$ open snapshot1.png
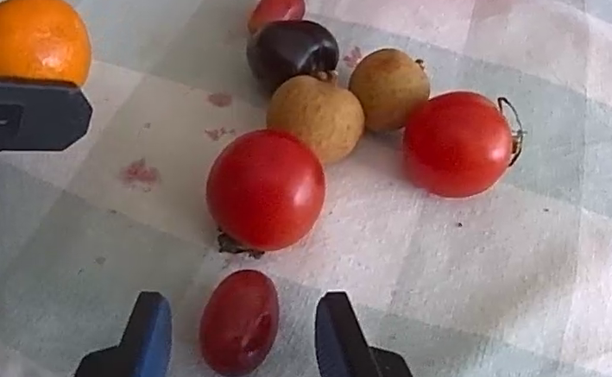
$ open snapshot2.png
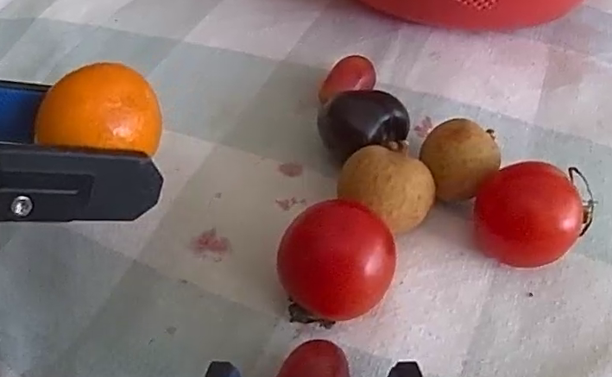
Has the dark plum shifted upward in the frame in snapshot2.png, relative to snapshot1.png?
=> no
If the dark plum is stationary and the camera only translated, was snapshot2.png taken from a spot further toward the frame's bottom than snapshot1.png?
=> no
